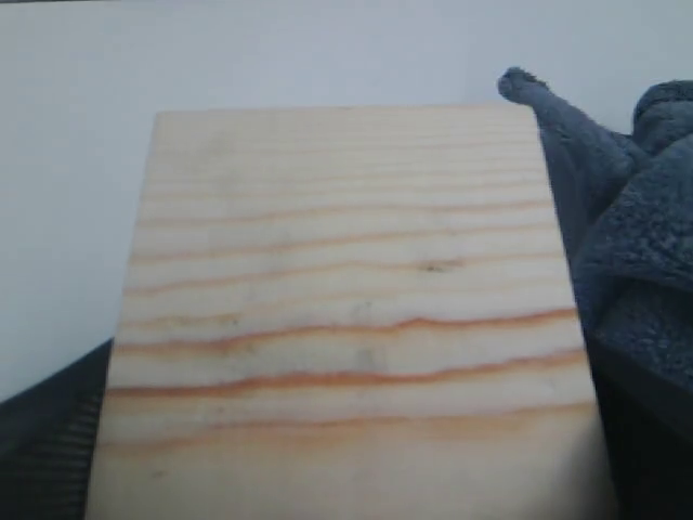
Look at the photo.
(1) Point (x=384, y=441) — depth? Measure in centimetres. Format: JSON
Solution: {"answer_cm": 7.3}
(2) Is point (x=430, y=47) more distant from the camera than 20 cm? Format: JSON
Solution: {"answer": true}
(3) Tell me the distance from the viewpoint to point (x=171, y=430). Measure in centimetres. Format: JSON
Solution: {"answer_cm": 7.3}
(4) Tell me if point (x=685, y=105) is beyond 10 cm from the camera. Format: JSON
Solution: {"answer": true}
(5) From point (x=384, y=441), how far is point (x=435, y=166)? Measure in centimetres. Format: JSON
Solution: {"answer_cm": 4.6}
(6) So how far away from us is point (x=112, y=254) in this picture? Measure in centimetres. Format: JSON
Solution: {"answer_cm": 26.5}
